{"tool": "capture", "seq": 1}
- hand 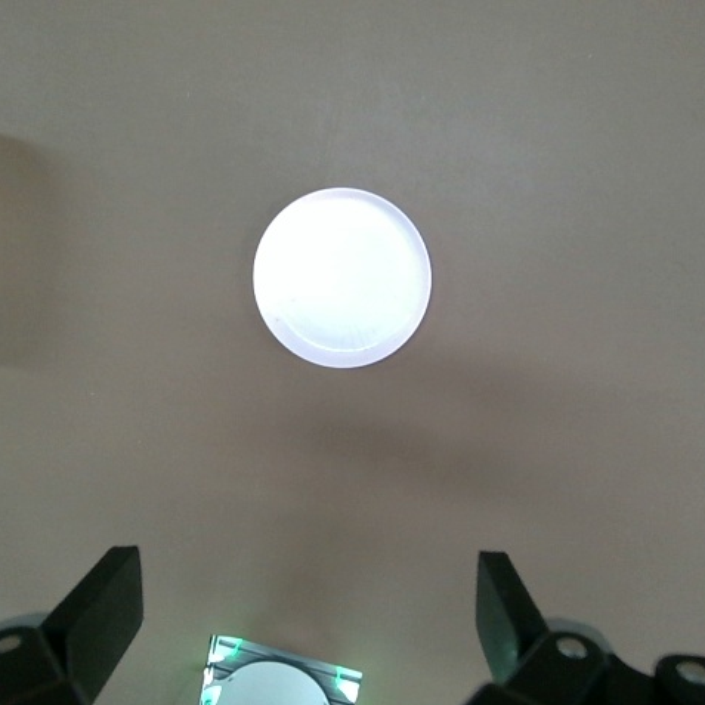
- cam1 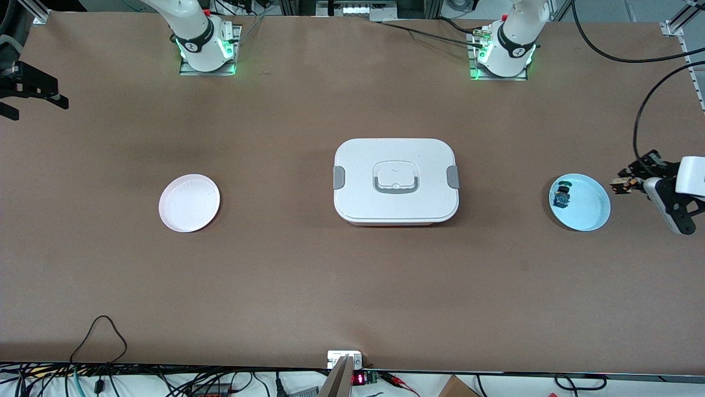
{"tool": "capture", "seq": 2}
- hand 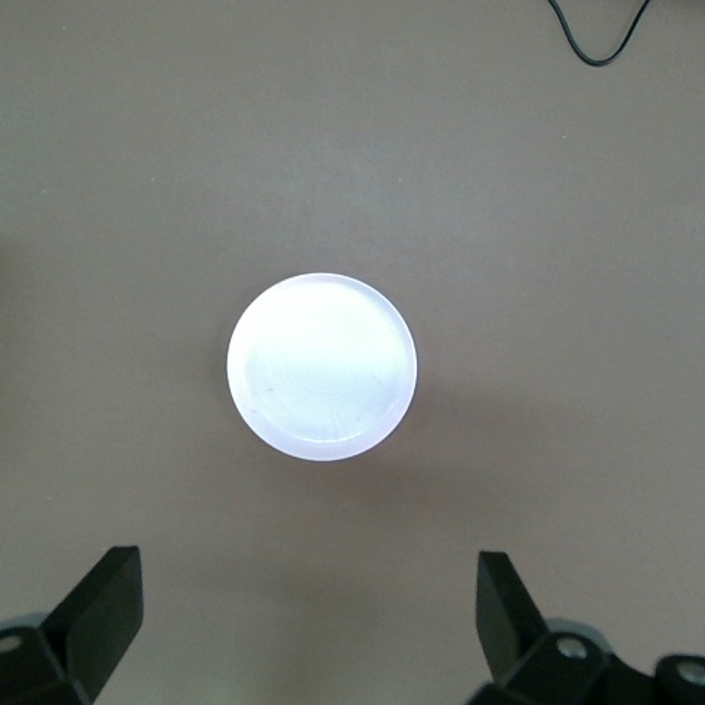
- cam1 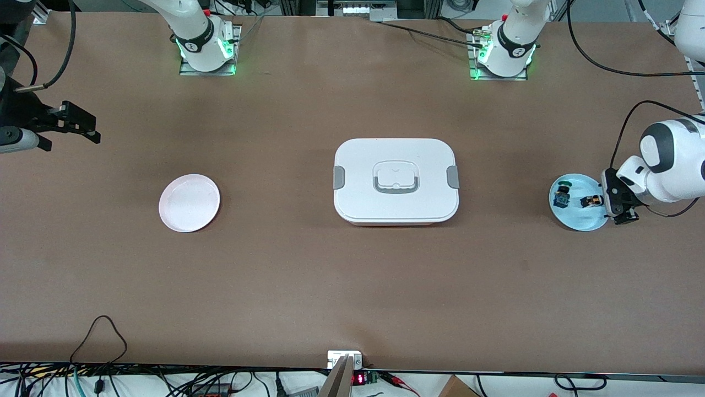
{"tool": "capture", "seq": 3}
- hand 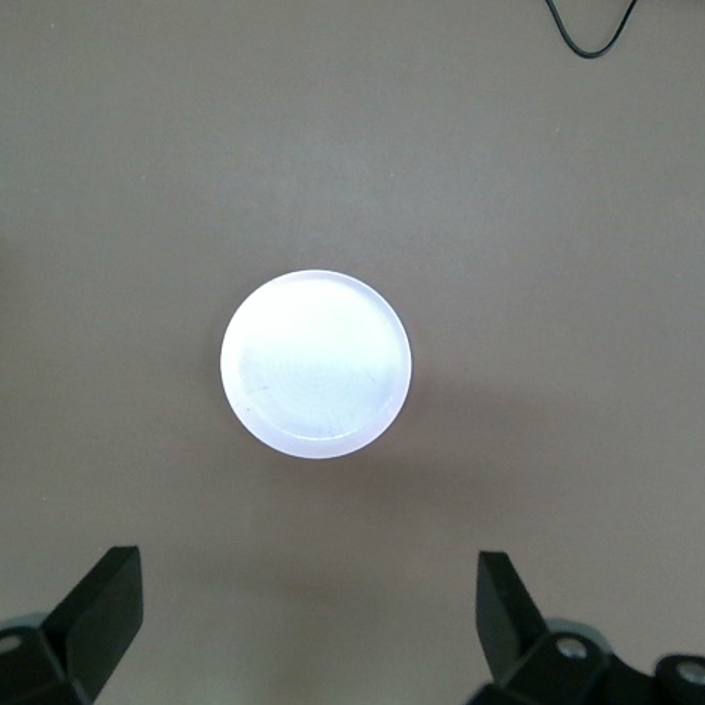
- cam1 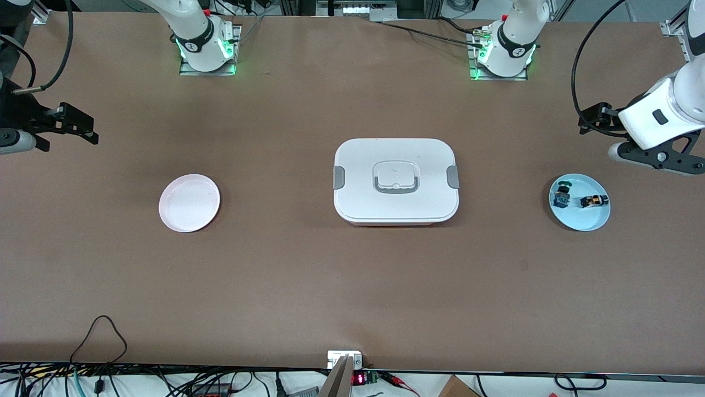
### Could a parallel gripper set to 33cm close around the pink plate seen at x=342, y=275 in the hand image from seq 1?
Yes.

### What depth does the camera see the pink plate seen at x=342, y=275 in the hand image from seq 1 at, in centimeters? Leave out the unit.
60.7

